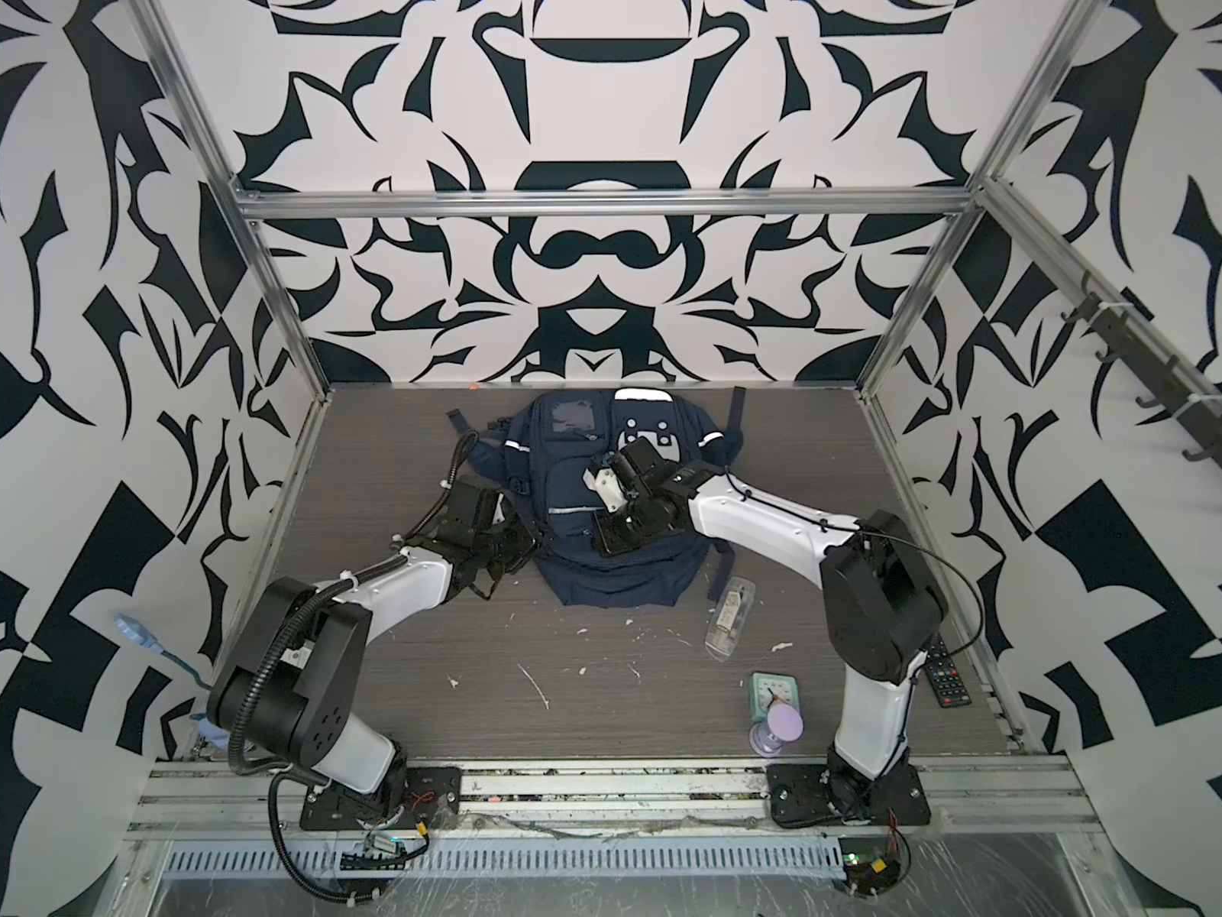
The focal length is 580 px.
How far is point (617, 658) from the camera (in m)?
0.876
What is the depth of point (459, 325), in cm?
116.0
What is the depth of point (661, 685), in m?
0.855
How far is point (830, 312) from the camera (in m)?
1.161
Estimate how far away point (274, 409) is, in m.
1.117
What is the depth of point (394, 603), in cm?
56.4
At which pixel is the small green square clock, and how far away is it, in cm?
(767, 689), 82.8 cm
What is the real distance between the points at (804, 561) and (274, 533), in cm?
92.2
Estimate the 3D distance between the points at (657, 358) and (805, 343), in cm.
30.6
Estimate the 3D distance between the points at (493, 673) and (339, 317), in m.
0.744
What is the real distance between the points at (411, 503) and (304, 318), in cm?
61.5
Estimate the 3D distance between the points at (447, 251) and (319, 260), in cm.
23.5
